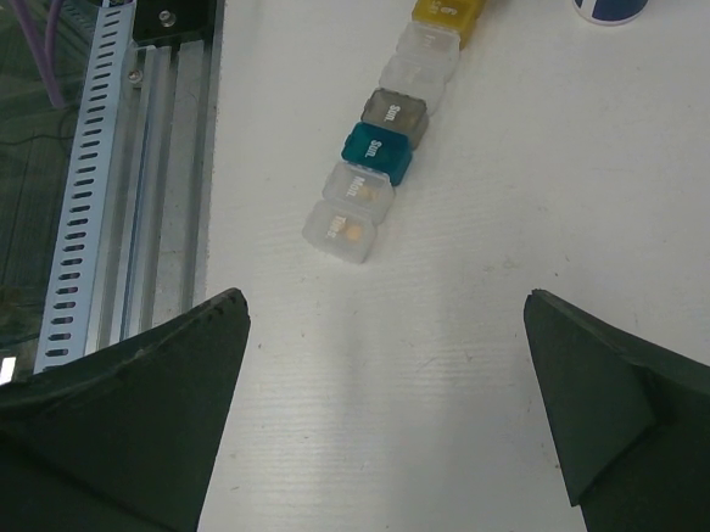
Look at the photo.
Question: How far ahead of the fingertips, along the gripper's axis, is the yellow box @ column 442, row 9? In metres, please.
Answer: about 0.255 m

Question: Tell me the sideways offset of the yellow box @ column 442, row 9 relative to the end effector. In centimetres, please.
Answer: right: 3.7 cm

